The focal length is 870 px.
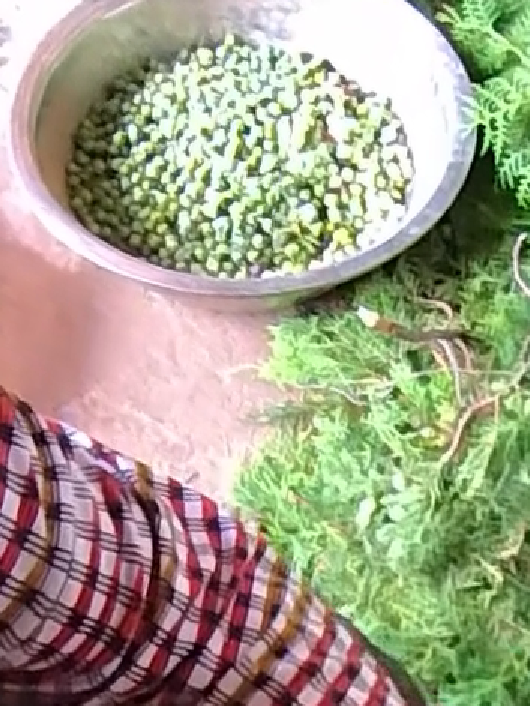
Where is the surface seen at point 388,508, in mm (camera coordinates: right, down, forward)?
(105, 131, 781)

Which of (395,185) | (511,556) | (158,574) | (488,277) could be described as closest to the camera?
(158,574)

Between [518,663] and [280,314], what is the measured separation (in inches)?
14.62

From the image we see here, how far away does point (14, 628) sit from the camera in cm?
26.9

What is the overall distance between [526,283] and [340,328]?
17.6 centimetres

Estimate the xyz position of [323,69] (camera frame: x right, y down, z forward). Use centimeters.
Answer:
(6.8, -32.5, 97.6)

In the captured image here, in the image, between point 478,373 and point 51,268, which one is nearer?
point 478,373

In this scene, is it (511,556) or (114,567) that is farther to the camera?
(511,556)

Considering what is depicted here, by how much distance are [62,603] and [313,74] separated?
0.803 m

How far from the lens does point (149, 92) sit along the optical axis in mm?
942

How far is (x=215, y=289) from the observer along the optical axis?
73.6cm

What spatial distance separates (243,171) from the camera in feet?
2.946

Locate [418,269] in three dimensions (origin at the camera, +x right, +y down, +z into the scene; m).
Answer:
(0.149, -0.083, 0.858)

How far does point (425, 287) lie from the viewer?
85.5 cm

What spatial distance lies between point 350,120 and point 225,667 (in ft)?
2.355

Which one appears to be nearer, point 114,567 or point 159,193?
point 114,567

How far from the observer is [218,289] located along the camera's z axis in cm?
73.8

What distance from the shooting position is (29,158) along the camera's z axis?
810mm

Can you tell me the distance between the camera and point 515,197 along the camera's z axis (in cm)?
83.6

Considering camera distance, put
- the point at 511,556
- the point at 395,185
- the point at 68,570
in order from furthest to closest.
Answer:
the point at 395,185
the point at 511,556
the point at 68,570

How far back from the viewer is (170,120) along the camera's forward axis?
0.916 metres

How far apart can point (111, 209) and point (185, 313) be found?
132mm

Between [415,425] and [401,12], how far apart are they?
0.446m
